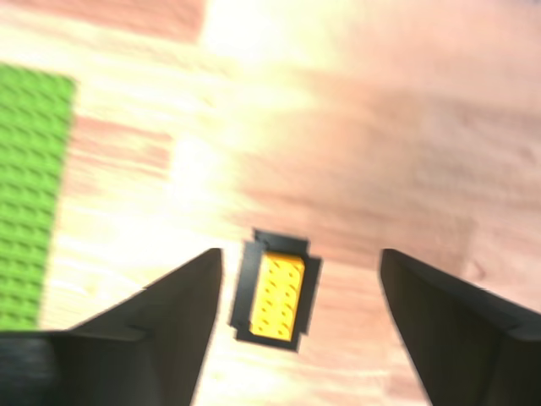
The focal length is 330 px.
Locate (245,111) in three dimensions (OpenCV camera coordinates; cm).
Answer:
(-2.6, -7.9, 28.6)

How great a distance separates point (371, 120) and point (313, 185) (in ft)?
0.245

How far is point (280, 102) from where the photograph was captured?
28.6 cm

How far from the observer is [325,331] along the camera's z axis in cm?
29.9

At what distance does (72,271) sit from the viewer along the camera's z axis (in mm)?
298

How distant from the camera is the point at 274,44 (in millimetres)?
282

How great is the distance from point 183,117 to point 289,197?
0.115m

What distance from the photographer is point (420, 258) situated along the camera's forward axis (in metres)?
0.293

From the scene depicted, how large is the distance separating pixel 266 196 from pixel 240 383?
17.3cm

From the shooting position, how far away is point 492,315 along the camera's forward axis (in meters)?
0.064

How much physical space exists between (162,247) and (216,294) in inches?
8.37

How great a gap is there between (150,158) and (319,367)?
0.241 m

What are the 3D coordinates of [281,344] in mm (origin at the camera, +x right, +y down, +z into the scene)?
(4, 127, 299)

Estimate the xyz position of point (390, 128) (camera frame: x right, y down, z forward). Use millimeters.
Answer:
(98, -64, 286)

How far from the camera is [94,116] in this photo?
0.288 meters

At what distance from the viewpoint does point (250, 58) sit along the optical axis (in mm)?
283

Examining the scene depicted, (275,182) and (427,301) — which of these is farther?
(275,182)

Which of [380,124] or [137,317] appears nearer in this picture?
[137,317]

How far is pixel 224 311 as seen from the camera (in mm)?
298

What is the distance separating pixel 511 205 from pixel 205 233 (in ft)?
0.882
